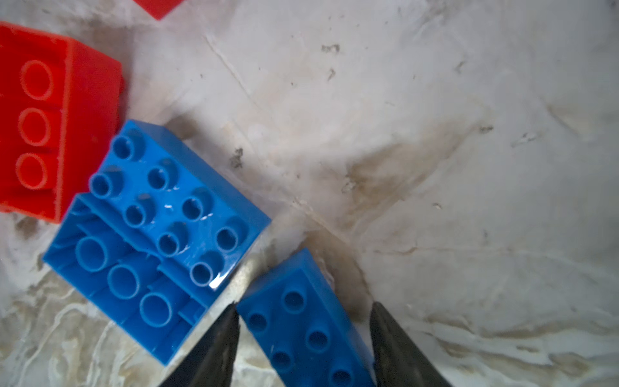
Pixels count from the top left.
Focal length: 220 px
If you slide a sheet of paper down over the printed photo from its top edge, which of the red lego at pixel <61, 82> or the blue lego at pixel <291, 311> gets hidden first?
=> the red lego
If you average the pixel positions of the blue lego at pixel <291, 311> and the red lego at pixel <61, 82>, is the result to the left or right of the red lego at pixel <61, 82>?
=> right
